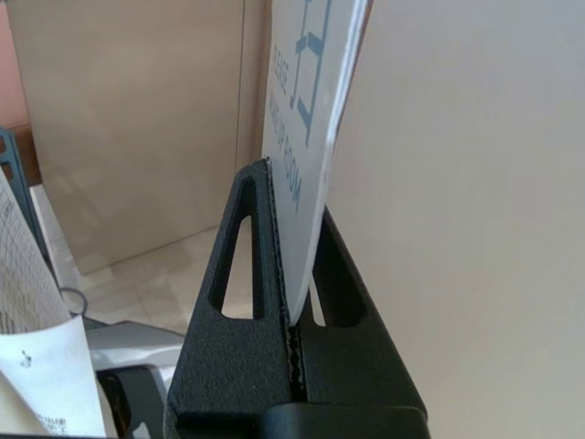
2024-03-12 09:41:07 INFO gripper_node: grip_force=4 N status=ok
I'm trying to figure out if the spot at pixel (527, 157) or the spot at pixel (116, 95) is closer to the camera. Which? -> The spot at pixel (527, 157)
farther from camera: the spot at pixel (121, 256) or the spot at pixel (52, 183)? -> The spot at pixel (121, 256)
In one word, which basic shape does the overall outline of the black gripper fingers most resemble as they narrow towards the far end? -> Triangle
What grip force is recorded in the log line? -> 4 N
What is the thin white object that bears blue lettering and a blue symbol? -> It is a sign.
Could you tell me how far apart the spot at pixel (527, 157) and the spot at pixel (117, 88) really are? -> 60.0 centimeters
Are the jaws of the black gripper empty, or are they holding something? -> Holding something
